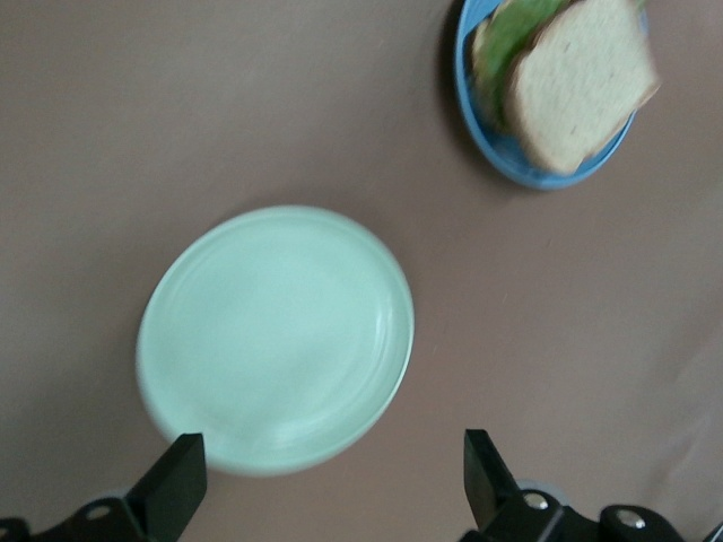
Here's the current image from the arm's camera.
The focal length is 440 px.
Input: Along the approach direction, how far must the gripper still advance to reach the bread slice at column 585, row 73 (meters)? Leave out the unit.
Output: 0.190
Input: Along the approach direction, how far must the gripper still advance to reach the plate at column 275, row 338 (meters)? Leave out the unit.
Output: 0.170
Input: Should the jaws be shifted right to match up with the bread slice at column 585, row 73?
Output: yes
Input: Left/right offset of the plate at column 275, row 338 with respect to the end effector (meters)?
Output: left by 0.059
